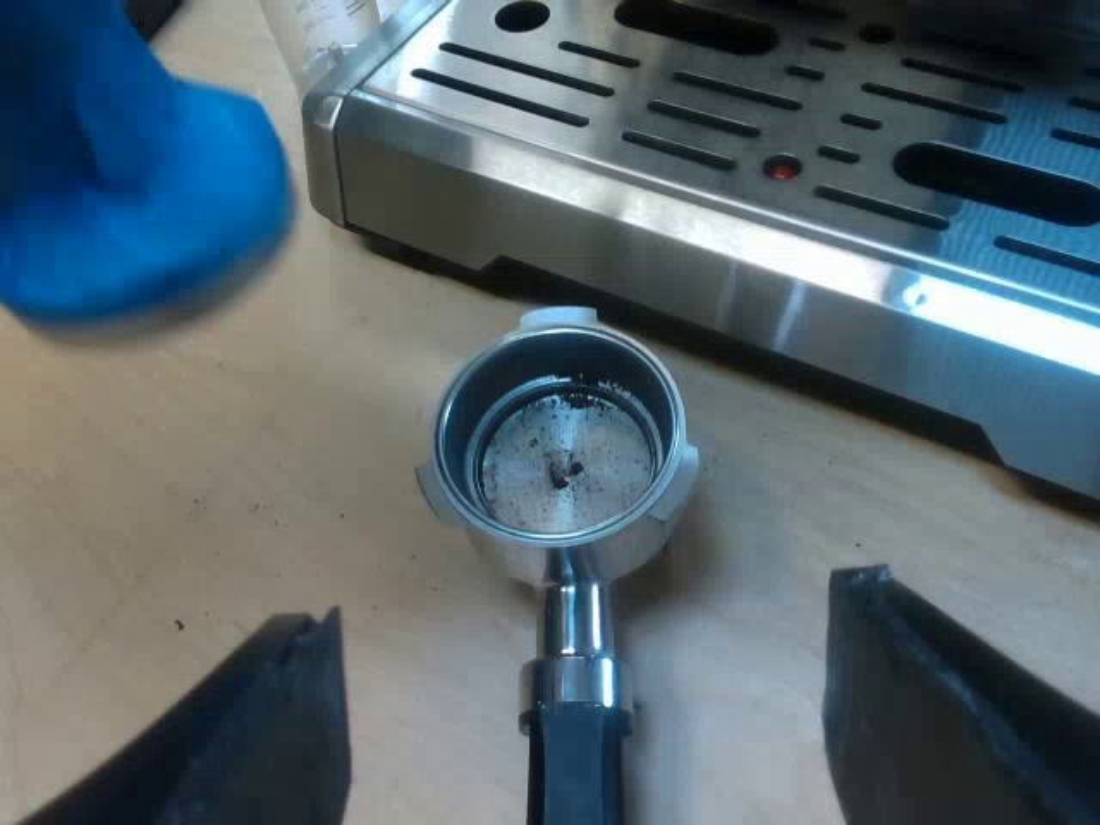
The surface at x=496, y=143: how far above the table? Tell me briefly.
Measured up from the table, the surface at x=496, y=143 is at 0.055 metres.
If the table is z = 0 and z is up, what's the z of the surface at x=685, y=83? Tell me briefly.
Measured up from the table, the surface at x=685, y=83 is at 0.056 metres.
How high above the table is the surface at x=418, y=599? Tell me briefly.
The surface at x=418, y=599 is 0.000 metres above the table.
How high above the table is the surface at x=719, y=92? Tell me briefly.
Relative to the table, the height of the surface at x=719, y=92 is 0.056 metres.
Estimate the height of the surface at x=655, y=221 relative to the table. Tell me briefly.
The surface at x=655, y=221 is 0.052 metres above the table.
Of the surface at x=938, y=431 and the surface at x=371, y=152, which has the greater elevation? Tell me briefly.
Of the surface at x=938, y=431 and the surface at x=371, y=152, the surface at x=371, y=152 is higher.
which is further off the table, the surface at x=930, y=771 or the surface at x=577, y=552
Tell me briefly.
Of the surface at x=930, y=771 and the surface at x=577, y=552, the surface at x=930, y=771 is higher.
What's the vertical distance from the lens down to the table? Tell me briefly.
The lens's height over the table is 0.257 metres.
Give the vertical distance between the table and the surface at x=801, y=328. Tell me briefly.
Measured up from the table, the surface at x=801, y=328 is at 0.036 metres.
